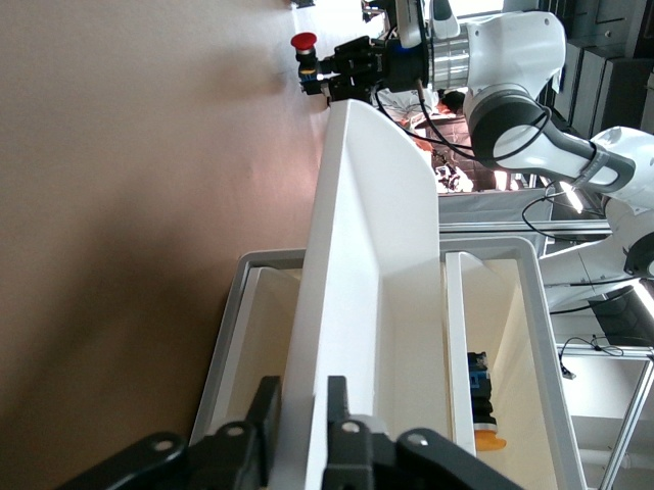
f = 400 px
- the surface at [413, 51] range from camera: 54.6 cm
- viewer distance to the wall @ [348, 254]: 27.7 cm
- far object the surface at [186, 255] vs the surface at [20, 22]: the surface at [186, 255]
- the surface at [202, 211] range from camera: 35.8 cm
